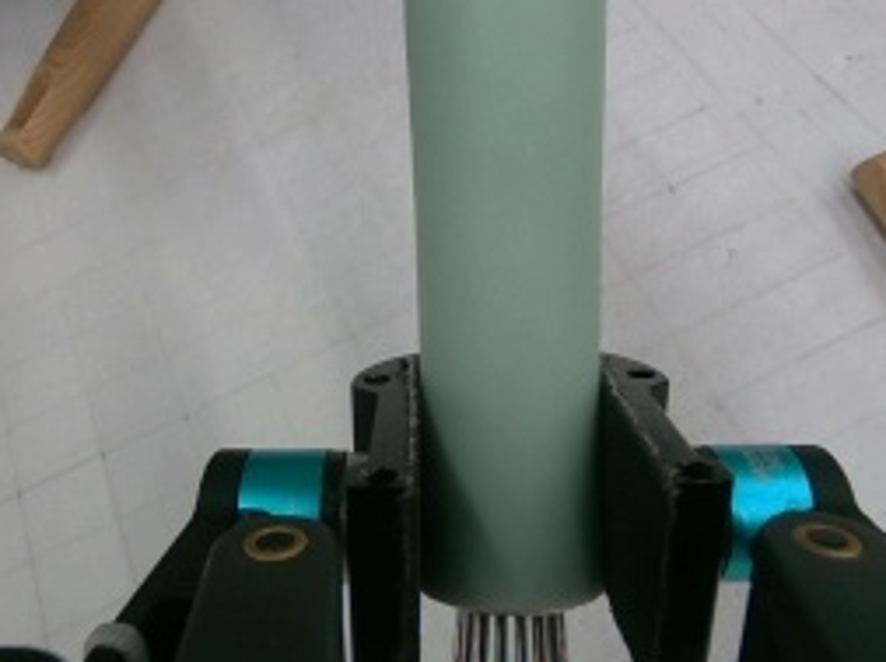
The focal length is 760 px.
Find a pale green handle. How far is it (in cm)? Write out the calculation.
Position in the image: (502, 26)
Edge pixels: (421, 292), (597, 292)
Size in pixels = 597 - 421 = 176 px
Actual size ≈ 2.1 cm
Depth = focal length · actual size / size in pixels = 760 · 2.1 / 176 = 9.1 cm
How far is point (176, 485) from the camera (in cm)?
18.4
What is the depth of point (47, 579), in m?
0.18
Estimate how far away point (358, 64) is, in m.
0.24
